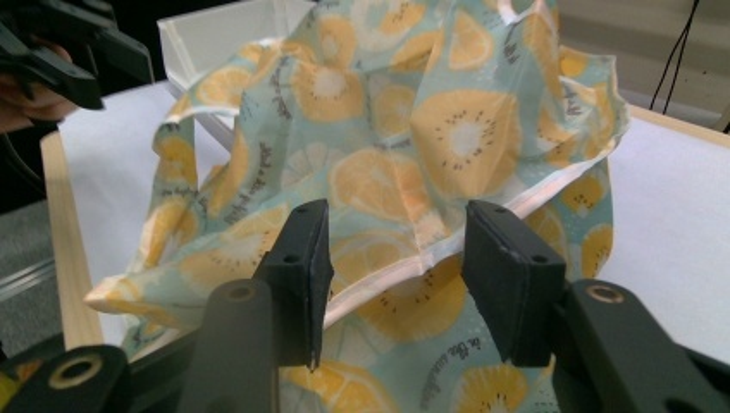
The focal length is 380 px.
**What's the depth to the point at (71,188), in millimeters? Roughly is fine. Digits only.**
383

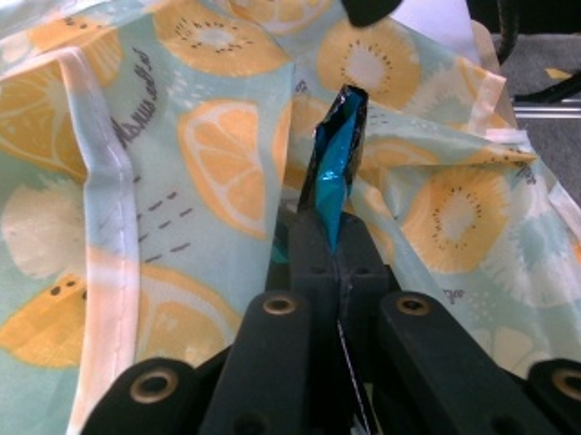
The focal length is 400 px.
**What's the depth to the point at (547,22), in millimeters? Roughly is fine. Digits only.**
1221

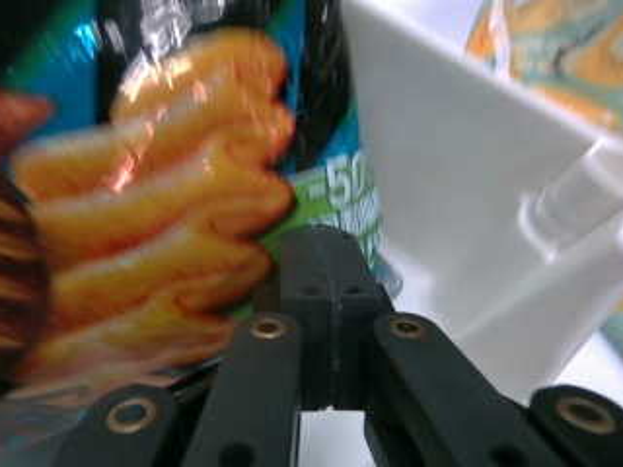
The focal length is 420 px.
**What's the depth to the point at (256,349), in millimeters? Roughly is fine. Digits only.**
66

